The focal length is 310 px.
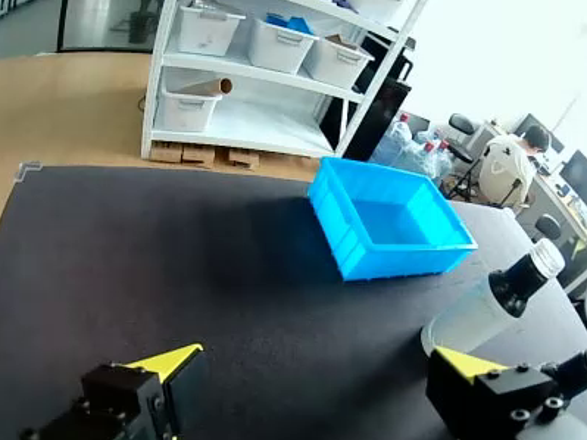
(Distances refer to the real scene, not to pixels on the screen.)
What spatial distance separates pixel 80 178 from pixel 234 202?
0.218m

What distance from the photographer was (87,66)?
6.442 ft

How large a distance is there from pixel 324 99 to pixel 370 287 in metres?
1.803

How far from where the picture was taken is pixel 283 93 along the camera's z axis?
6.126ft

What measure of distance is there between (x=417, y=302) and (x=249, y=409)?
10.77 inches

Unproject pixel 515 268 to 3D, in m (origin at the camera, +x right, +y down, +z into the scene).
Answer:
(0.234, 0.049, 0.263)

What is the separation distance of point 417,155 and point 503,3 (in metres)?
1.584

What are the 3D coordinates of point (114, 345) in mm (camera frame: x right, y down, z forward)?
(-162, 107, 226)

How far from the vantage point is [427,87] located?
2.091 metres

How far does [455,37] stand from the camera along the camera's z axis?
1787mm

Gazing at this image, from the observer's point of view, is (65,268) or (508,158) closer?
(65,268)

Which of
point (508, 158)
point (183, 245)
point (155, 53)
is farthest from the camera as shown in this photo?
point (508, 158)

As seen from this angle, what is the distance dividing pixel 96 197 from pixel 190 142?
1.259 m

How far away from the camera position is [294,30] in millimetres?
1305

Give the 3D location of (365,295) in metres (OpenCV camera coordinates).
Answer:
(0.090, 0.094, 0.375)

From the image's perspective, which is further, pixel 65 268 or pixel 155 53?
pixel 155 53

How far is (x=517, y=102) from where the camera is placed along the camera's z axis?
222.6 centimetres

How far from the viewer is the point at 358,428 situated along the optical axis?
0.245m

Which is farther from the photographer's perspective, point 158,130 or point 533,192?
point 533,192

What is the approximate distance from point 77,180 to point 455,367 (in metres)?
0.431

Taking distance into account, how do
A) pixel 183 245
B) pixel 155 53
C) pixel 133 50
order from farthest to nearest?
pixel 133 50
pixel 155 53
pixel 183 245

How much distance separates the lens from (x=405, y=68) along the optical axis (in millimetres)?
1652

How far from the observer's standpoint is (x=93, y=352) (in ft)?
0.697
